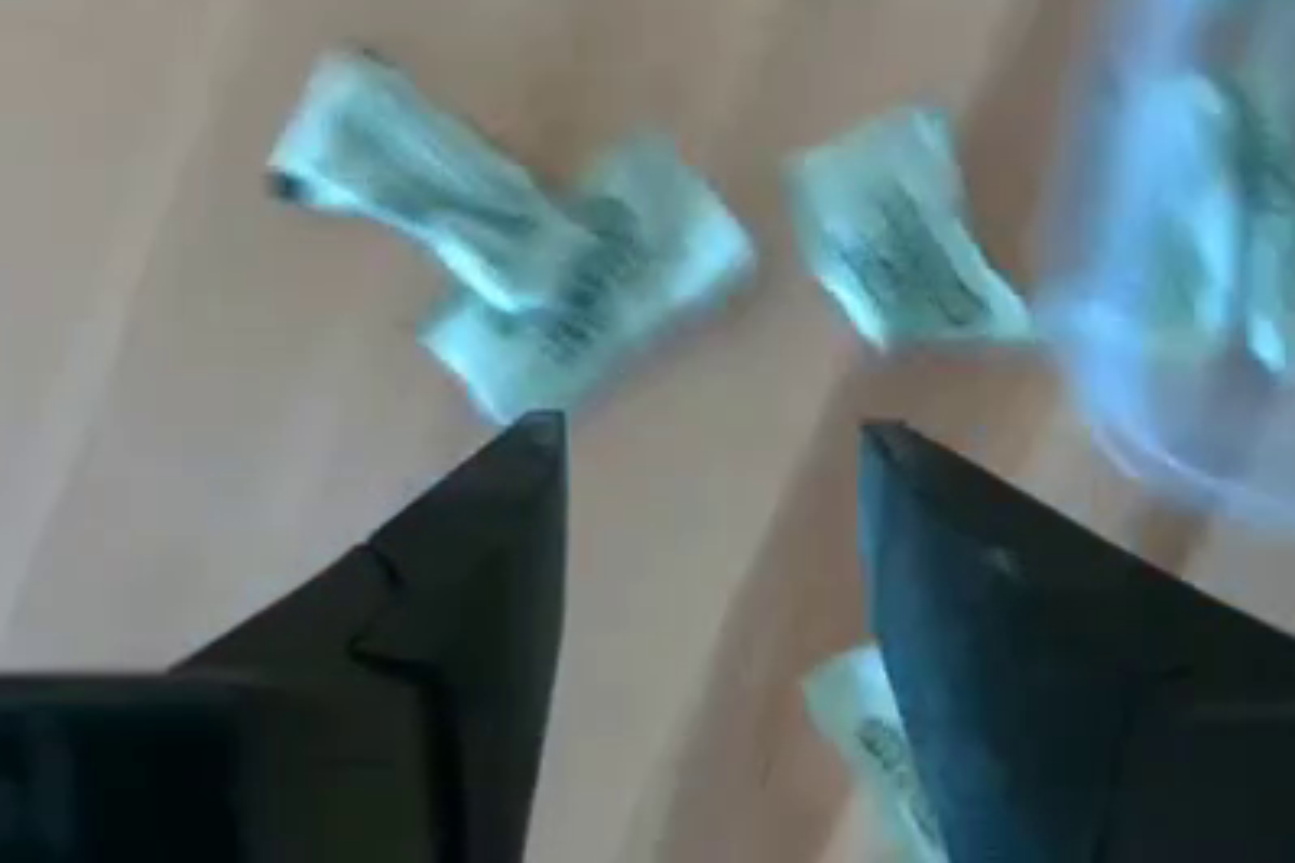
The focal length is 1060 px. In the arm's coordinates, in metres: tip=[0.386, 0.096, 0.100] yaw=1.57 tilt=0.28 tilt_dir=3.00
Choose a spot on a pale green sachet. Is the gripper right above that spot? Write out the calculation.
Pale green sachet: pixel (663, 264)
Going straight down, the gripper lands at: (665, 350)
Offset right in the image ~ 0.000 m
Offset up in the image ~ 0.017 m
Image right, in the arm's axes = (cos(yaw), sin(yaw)) = (cos(1.57), sin(1.57)) = (0.001, 1.000)
Image up, in the arm's axes = (-sin(yaw), cos(yaw)) = (-1.000, 0.001)
Move = offset right * image right + offset up * image up = 0.000 * (0.001, 1.000) + 0.017 * (-1.000, 0.001) = (-0.017, 0.000) m
Goal = tip + move = (0.386, 0.096) + (-0.017, 0.000) = (0.369, 0.096) m
Length of the move = sqrt((-0.017)**2 + 0.000**2) = 0.017 m
Lined up (within 0.02 m)? 0.017 < 0.02, so yes
